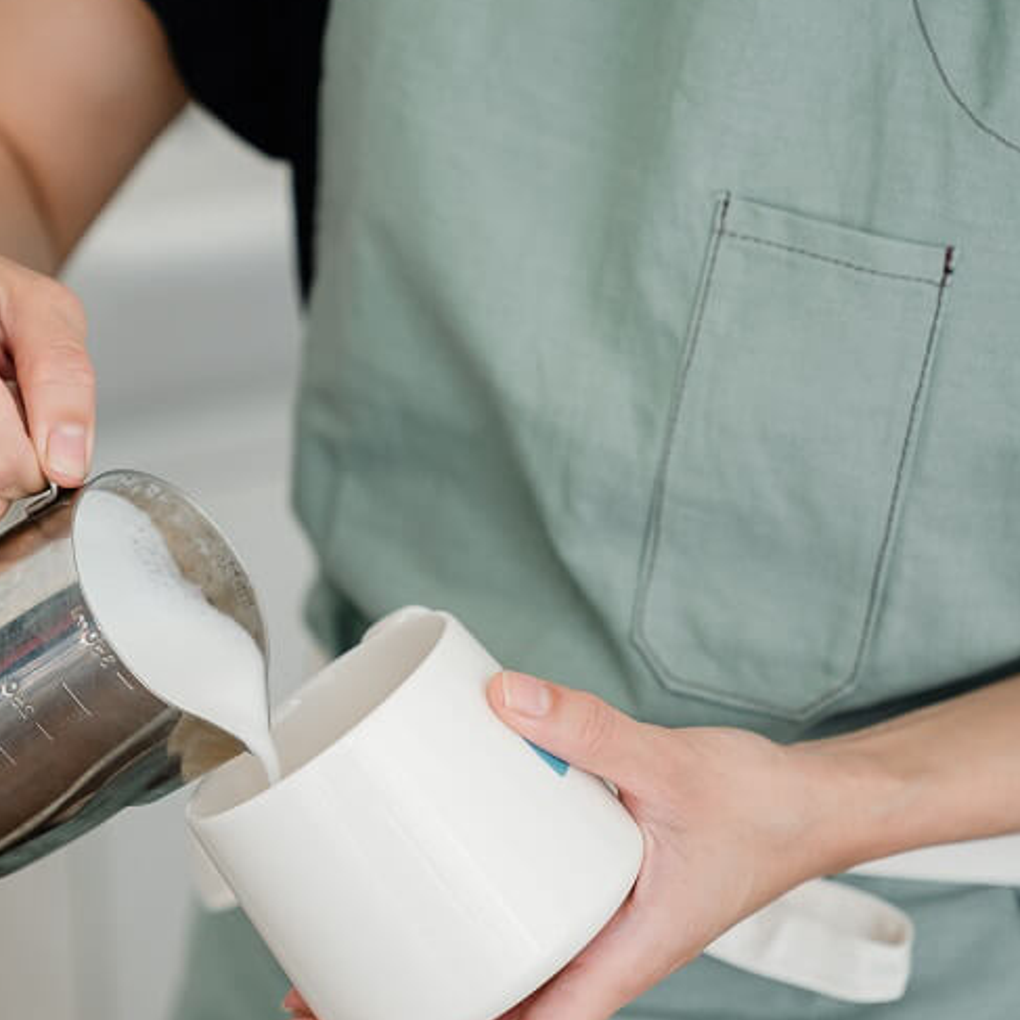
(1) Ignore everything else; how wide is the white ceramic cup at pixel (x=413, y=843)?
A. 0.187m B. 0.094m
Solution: B.
